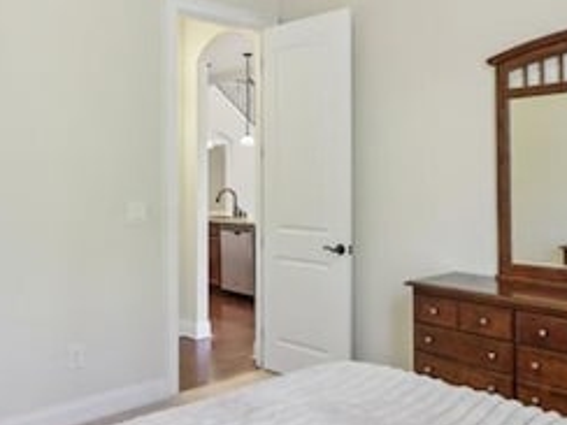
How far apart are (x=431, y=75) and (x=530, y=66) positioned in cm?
56

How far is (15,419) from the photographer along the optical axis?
3.07 meters

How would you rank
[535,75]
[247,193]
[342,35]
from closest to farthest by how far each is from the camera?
[535,75], [342,35], [247,193]

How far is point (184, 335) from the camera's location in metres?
5.23

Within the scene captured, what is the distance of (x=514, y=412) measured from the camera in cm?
175

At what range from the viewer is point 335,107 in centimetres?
375

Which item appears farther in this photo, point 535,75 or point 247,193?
point 247,193

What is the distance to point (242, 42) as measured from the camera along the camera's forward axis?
6.51m

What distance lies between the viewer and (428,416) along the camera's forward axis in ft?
5.64

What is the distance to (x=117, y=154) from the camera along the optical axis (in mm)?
3434

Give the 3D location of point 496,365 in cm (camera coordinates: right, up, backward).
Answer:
(93, -68, -282)

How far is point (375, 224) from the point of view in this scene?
12.3 ft

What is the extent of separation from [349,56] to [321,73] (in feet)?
0.70

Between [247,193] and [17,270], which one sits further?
[247,193]

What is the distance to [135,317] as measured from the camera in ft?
11.7

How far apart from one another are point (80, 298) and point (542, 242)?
237 cm

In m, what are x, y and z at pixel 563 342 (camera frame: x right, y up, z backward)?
(1.13, -0.53, -2.60)

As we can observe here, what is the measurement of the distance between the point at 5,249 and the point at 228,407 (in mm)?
1803

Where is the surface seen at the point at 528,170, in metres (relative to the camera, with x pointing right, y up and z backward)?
(1.18, 0.21, -3.08)

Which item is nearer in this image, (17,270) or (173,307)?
(17,270)

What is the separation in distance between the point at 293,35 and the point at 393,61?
0.71m

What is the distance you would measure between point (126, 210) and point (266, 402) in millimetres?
1993

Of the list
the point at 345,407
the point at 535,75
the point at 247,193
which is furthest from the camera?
the point at 247,193
